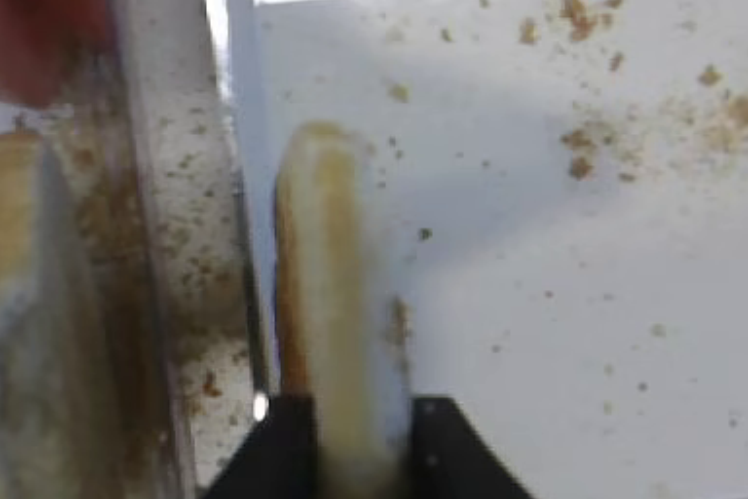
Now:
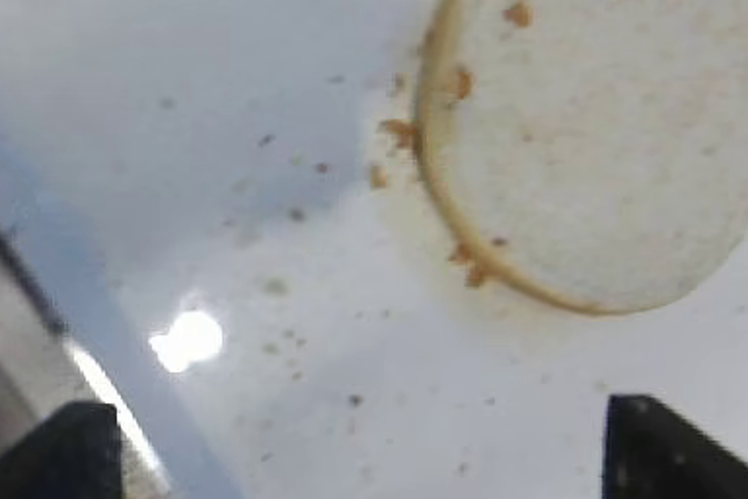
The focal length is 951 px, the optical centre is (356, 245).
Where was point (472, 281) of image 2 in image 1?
[575, 170]
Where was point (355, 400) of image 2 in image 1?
[428, 234]
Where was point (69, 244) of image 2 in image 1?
out of view
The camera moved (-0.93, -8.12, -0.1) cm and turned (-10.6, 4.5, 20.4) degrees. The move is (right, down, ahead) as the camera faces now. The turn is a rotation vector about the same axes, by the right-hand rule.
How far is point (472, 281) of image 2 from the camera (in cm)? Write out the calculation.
Same point in image 1: (575, 170)
Lens distortion: small
With the camera's turn undone = (575, 170) rotated by (10.6, -4.5, -20.4) degrees = (434, -67)
Shift in y = -67 − 281 = -348 px
Pixels from centre = -67 − 245 = -312 px
Depth = (focal length × move down − pixels from centre × move ahead) / shift = (951 × (-8.12) − (-312) × (-0.1)) / (-348) = (-7722.12 − 31.2) / (-348) = -7753.32 / (-348) = 22.3 cm
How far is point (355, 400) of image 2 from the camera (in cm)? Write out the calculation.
Same point in image 1: (428, 234)
Lens distortion: small
With the camera's turn undone = (428, 234) rotated by (10.6, -4.5, -20.4) degrees = (315, 48)
Shift in y = 48 − 400 = -352 px
Pixels from centre = 48 − 245 = -197 px
Depth = (focal length × move down − pixels from centre × move ahead) / shift = (951 × (-8.12) − (-197) × (-0.1)) / (-352) = (-7722.12 − 19.7) / (-352) = -7741.82 / (-352) = 22.0 cm
